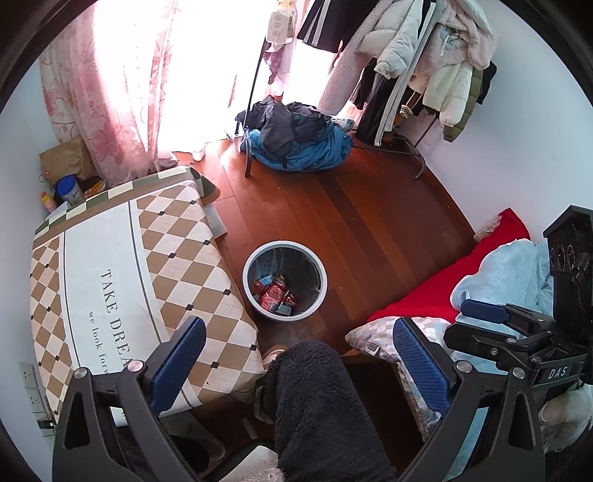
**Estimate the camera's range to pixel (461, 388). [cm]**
I'd say 5 centimetres.

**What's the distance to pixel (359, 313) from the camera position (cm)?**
About 95 centimetres.

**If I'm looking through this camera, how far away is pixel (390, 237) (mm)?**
1198 millimetres from the camera.

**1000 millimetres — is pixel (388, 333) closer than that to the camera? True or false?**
True.

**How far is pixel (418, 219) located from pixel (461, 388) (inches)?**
roughly 60 inches

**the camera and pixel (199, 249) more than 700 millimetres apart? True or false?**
False.

